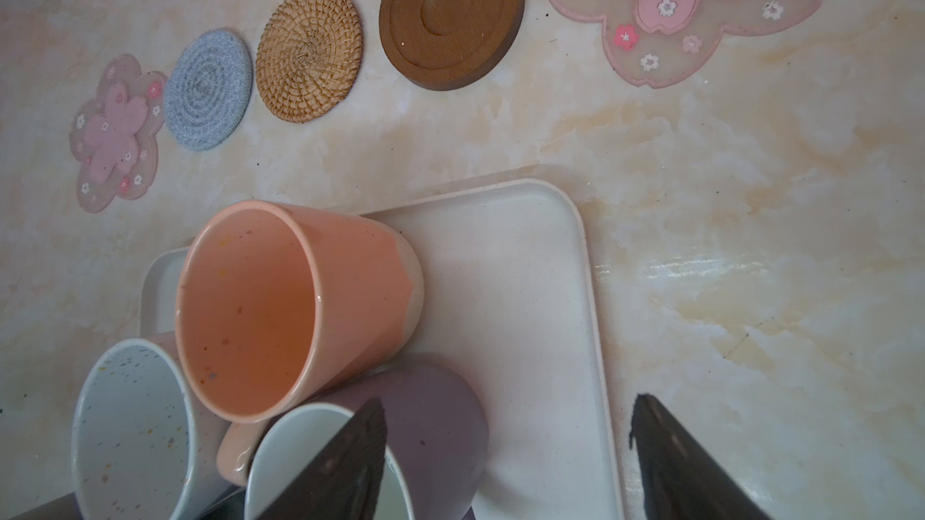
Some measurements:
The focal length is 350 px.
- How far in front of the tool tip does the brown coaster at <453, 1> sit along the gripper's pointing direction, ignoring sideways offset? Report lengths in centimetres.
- Still 22.1 centimetres.
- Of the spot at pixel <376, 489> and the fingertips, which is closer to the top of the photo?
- The fingertips are nearer the top of the photo than the spot at pixel <376, 489>.
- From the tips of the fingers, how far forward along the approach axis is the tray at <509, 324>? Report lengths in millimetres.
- About 103 millimetres along the axis.
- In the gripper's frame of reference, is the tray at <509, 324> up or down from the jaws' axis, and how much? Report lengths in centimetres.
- It's 6.0 centimetres down.
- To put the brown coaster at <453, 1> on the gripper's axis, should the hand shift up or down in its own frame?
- Go up.
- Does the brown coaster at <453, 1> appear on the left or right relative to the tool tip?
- It's left for the brown coaster at <453, 1>.
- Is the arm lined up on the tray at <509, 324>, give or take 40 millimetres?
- no
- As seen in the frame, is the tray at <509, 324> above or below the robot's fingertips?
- The tray at <509, 324> appears above the robot's fingertips in the frame.
